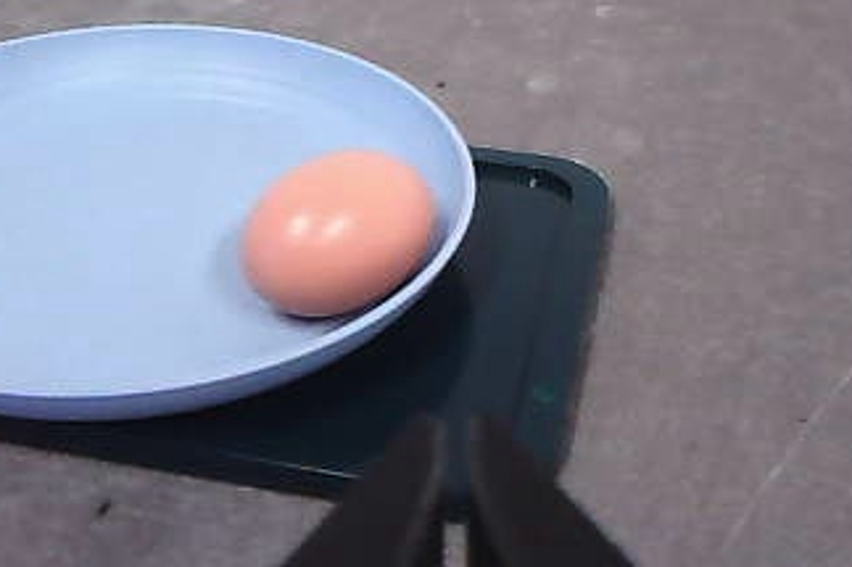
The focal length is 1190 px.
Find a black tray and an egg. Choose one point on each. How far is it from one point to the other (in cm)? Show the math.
Black tray: at (489, 344), depth ≈ 33.5 cm
Egg: at (341, 230), depth ≈ 31.9 cm
Offset in the image plane ≈ 5.2 cm
Depth offset = 33.5 - 31.9 = 1.6 cm
Distance = √(offset in the image plane² + depth offset²) = √(5.2² + 1.6²) = 5.4 cm
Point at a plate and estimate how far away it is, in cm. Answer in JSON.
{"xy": [9, 230], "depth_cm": 36.5}
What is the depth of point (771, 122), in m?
0.462
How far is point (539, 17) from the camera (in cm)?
54.1
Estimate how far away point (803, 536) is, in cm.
28.4
